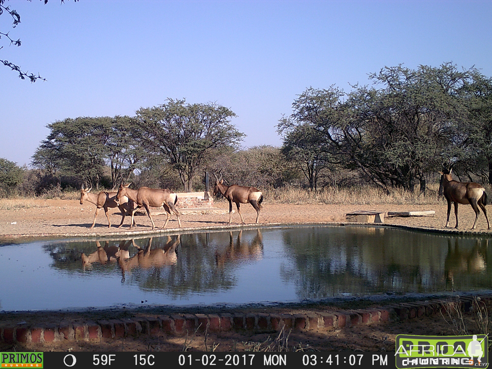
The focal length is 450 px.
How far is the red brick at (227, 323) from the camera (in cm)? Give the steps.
Endpoints: (226, 313), (226, 331)
True size ≈ 18.7 cm
Size in pixels = 331 - 313 = 18 px
Distance = focal length * true size / size in pixels = 450 * 18.7 / 18 = 467.5 cm
